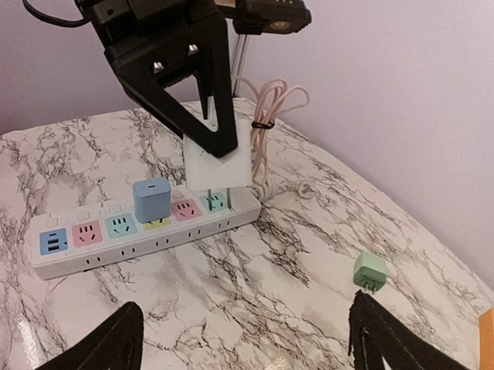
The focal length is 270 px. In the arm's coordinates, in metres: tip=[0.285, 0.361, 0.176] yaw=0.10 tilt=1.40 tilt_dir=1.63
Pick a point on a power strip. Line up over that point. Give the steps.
Power strip: pixel (85, 238)
Spot straight below the gripper: below the picture
Error right in the picture ≈ -0.150 m
Error up in the picture ≈ 0.129 m
Picture right, in the arm's axes = (cos(yaw), sin(yaw)) = (cos(0.10), sin(0.10)) = (0.995, 0.100)
Picture up, in the arm's axes = (-sin(yaw), cos(yaw)) = (-0.100, 0.995)
Move = error right × picture right + error up × picture up = -0.150 × (0.995, 0.100) + 0.129 × (-0.100, 0.995) = (-0.162, 0.113) m
New position = tip + move = (0.285, 0.361) + (-0.162, 0.113) = (0.123, 0.474) m
Distance to move = √((-0.162)² + 0.113²) = 0.198 m
Lined up before the move (within 0.02 m)? 0.198 ≥ 0.02, so no
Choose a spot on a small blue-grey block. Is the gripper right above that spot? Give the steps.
Small blue-grey block: pixel (151, 193)
Spot straight below the gripper: below the picture
Error right in the picture ≈ -0.080 m
Error up in the picture ≈ 0.175 m
Picture right, in the arm's axes = (cos(yaw), sin(yaw)) = (cos(0.10), sin(0.10)) = (0.995, 0.100)
Picture up, in the arm's axes = (-sin(yaw), cos(yaw)) = (-0.100, 0.995)
Move = error right × picture right + error up × picture up = -0.080 × (0.995, 0.100) + 0.175 × (-0.100, 0.995) = (-0.097, 0.166) m
New position = tip + move = (0.285, 0.361) + (-0.097, 0.166) = (0.188, 0.527) m
Distance to move = √((-0.097)² + 0.166²) = 0.192 m
Lined up (within 0.02 m)? 0.192 ≥ 0.02, so no
